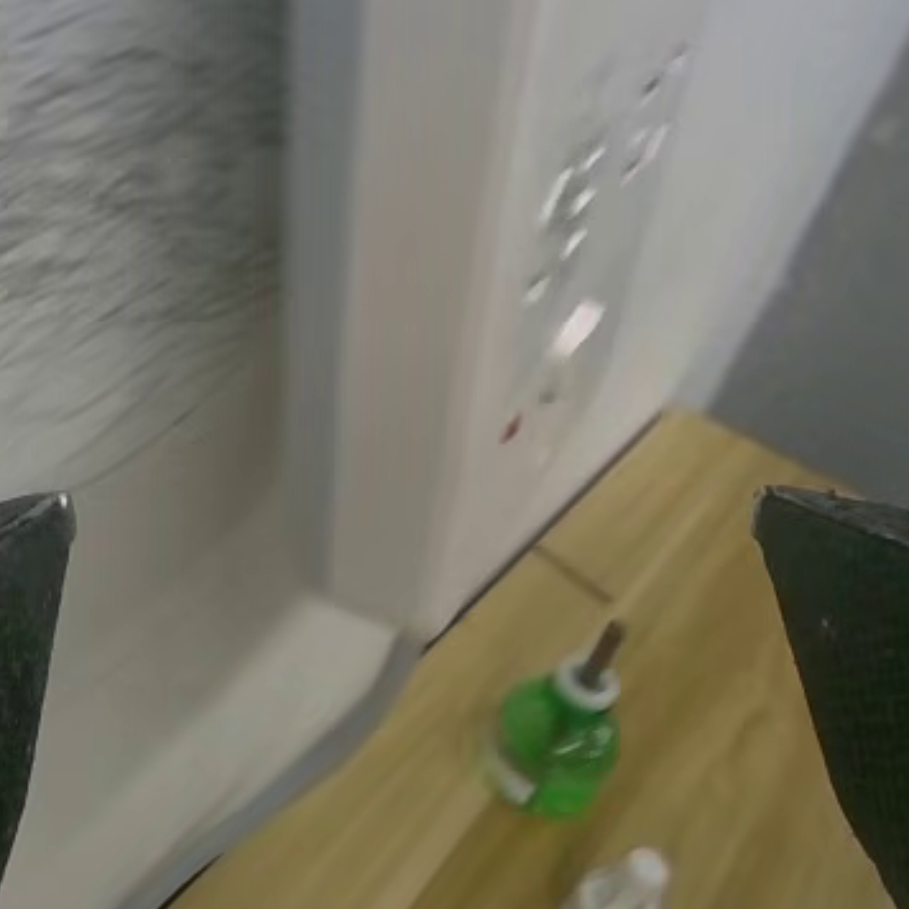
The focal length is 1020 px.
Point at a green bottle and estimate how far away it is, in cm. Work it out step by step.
Position in the image: (552, 744)
Edge pixels: (498, 714), (615, 720)
Size in pixels = sqrt((615 - 498)^2 + (720 - 714)^2) = 117 px
True size: about 3.9 cm
Distance from the camera = focal length * true size / size in pixels = 1020 * 3.9 / 117 = 34.0 cm
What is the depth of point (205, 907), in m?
0.297
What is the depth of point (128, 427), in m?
0.140
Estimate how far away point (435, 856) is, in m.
0.325
